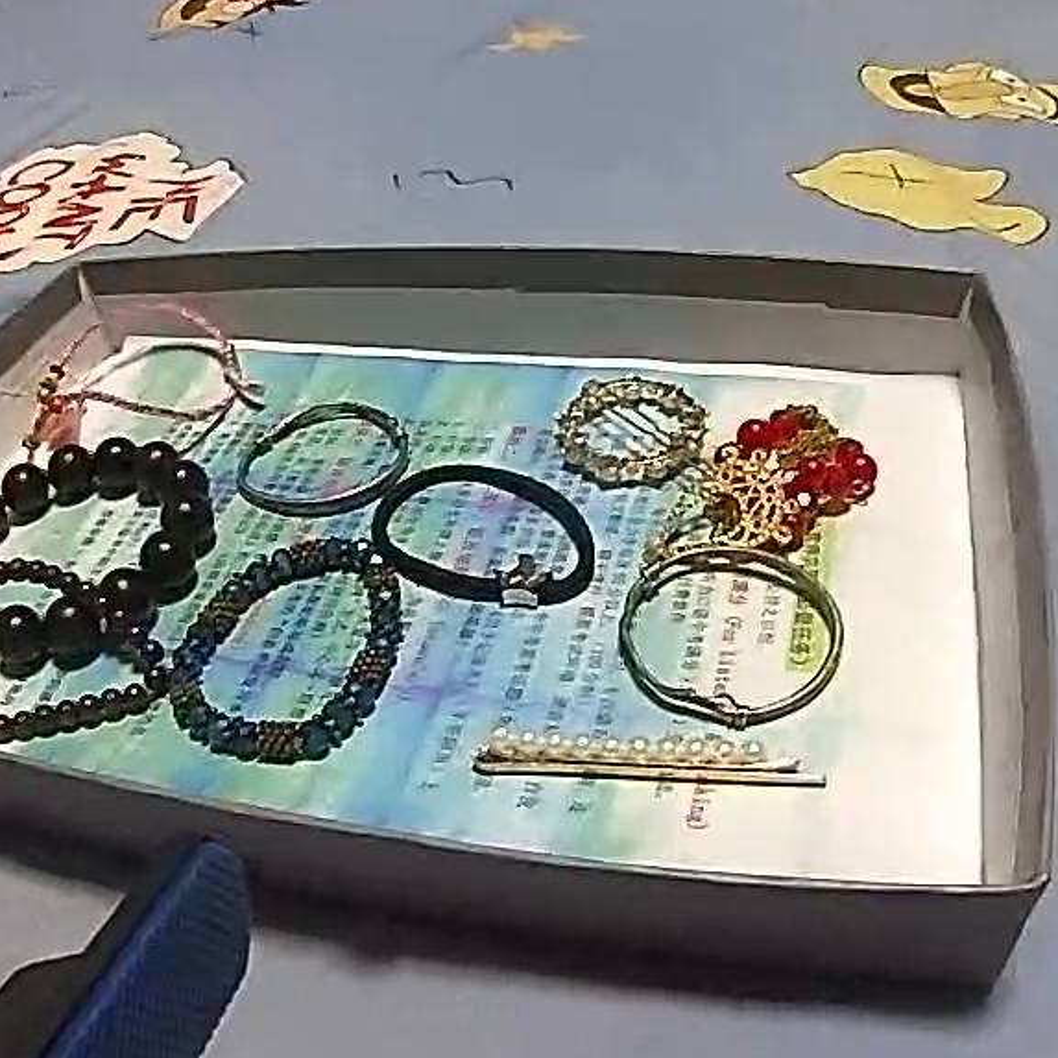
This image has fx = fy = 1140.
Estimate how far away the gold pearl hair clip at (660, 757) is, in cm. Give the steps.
Real size ≈ 6.4 cm
Edge pixels: (477, 751), (798, 763)
Apparent size = √((798 − 477)² + (763 − 751)²) = 321 px
Depth = focal length × real size ÷ apparent size = 1140 × 6.4 ÷ 321 = 22.7 cm
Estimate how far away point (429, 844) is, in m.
0.167
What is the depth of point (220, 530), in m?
0.278
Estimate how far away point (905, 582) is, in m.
0.256
